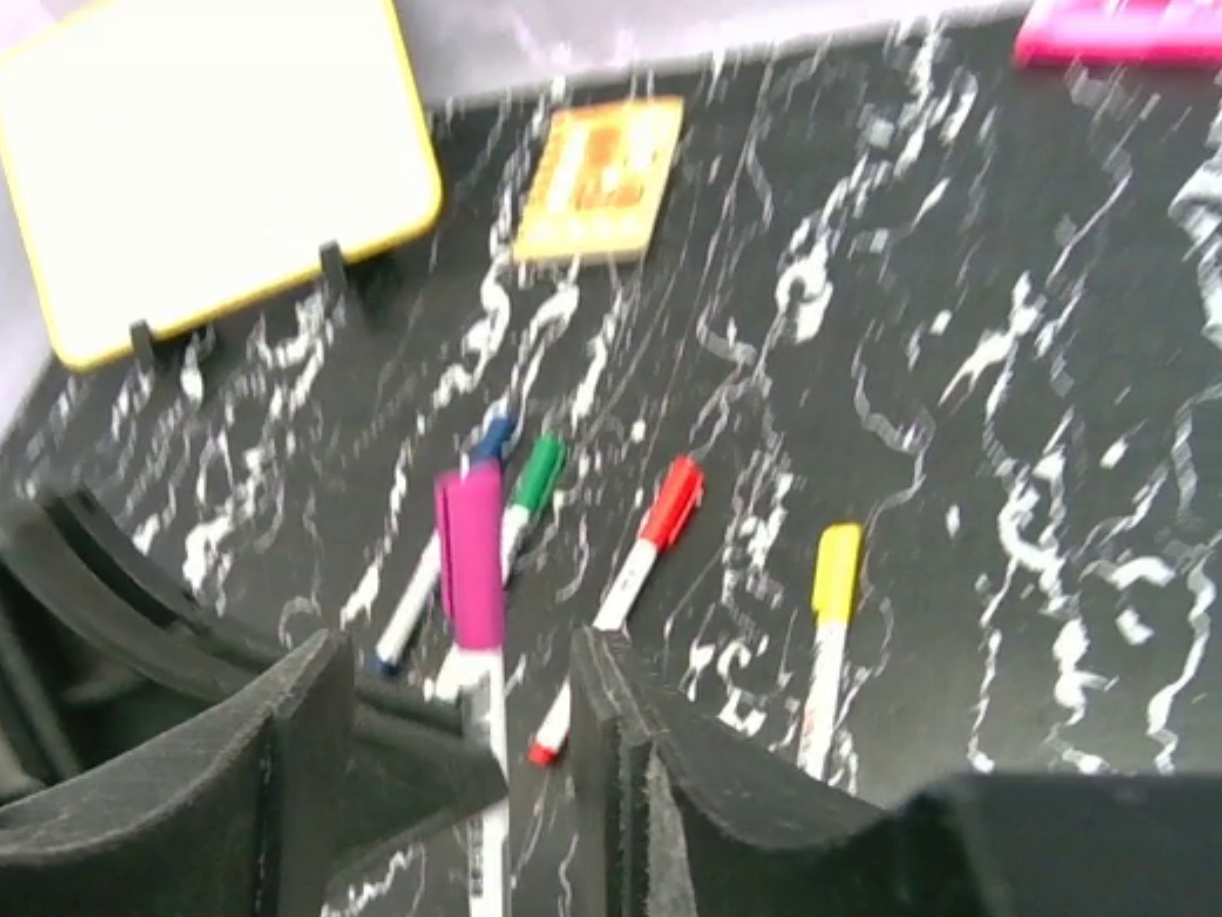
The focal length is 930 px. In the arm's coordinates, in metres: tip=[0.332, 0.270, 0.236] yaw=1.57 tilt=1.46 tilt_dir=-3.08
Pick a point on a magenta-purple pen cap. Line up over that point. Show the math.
Magenta-purple pen cap: at (470, 498)
Where the gripper would land: (765, 894)
Gap right in the image ≈ -0.013 m
Gap up in the image ≈ 0.049 m
Image right, in the arm's axes = (cos(yaw), sin(yaw)) = (cos(1.57), sin(1.57)) = (0.001, 1.000)
Image up, in the arm's axes = (-sin(yaw), cos(yaw)) = (-1.000, 0.001)
Move = gap right · image right + gap up · image up = -0.013 · (0.001, 1.000) + 0.049 · (-1.000, 0.001) = (-0.049, -0.013) m
Goal = tip + move = (0.332, 0.270) + (-0.049, -0.013) = (0.283, 0.257) m
Distance to move = √((-0.049)² + (-0.013)²) = 0.051 m
Already lined up (within 0.02 m)? 0.051 ≥ 0.02, so no
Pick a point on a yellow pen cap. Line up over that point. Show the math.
Yellow pen cap: at (840, 547)
Where the gripper would land: (765, 894)
Gap right in the image ≈ 0.050 m
Gap up in the image ≈ 0.119 m
Image right, in the arm's axes = (cos(yaw), sin(yaw)) = (cos(1.57), sin(1.57)) = (0.001, 1.000)
Image up, in the arm's axes = (-sin(yaw), cos(yaw)) = (-1.000, 0.001)
Move = gap right · image right + gap up · image up = 0.050 · (0.001, 1.000) + 0.119 · (-1.000, 0.001) = (-0.119, 0.050) m
Goal = tip + move = (0.332, 0.270) + (-0.119, 0.050) = (0.213, 0.320) m
Distance to move = √((-0.119)² + 0.050²) = 0.129 m
Already lined up (within 0.02 m)? 0.129 ≥ 0.02, so no
